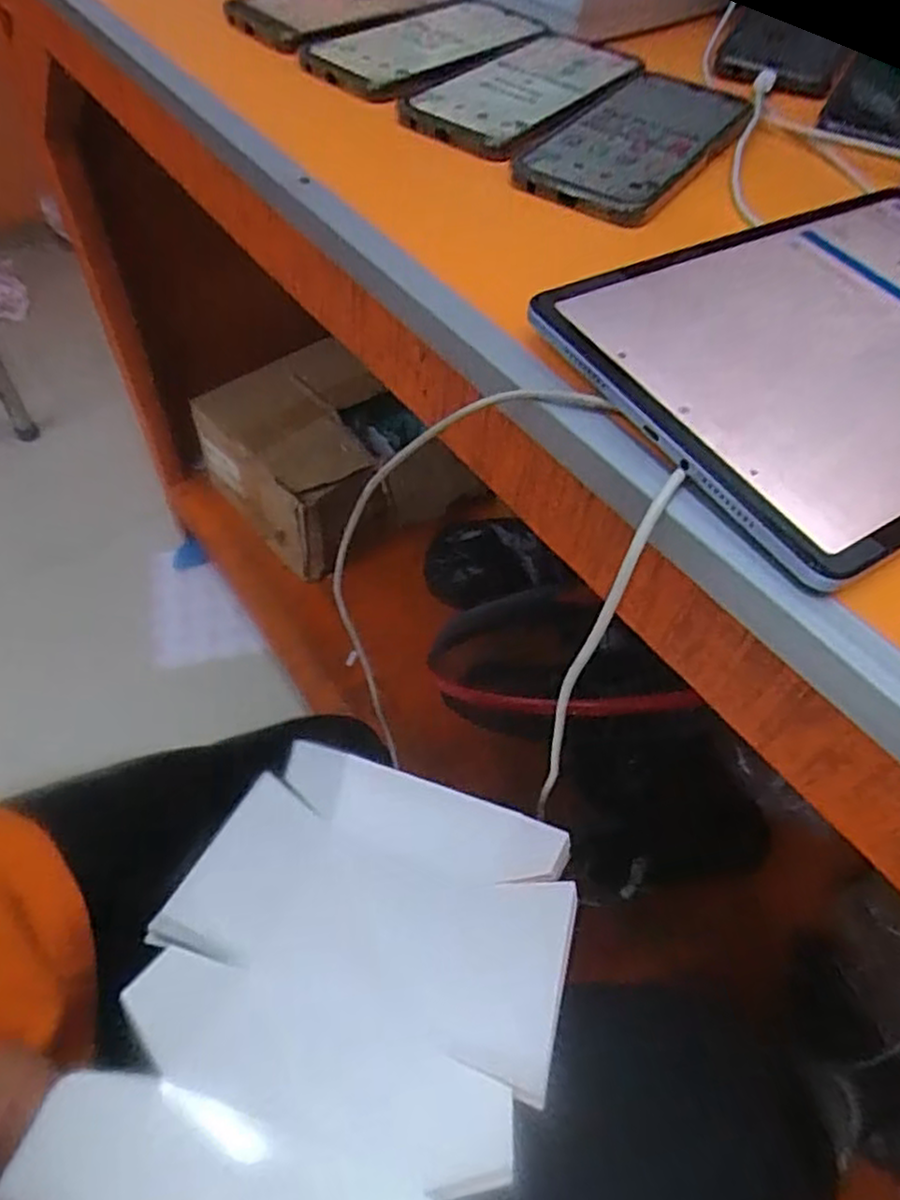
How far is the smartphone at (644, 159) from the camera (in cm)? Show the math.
Edge pixels: (511, 176), (749, 104)
Real size across the view ≈ 13.8 cm
Apparent size = sqrt((749 - 511)^2 + (176 - 104)^2) = 249 px
Focal length ≈ 720 px
Depth = focal length * real size / apparent size = 720 * 13.8 / 249 = 39.9 cm
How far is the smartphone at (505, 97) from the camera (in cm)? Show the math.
Edge pixels: (398, 115), (641, 66)
Real size across the view ≈ 15.1 cm
Apparent size = sqrt((641 - 398)^2 + (115 - 66)^2) = 248 px
Depth = focal length * real size / apparent size = 720 * 15.1 / 248 = 43.8 cm
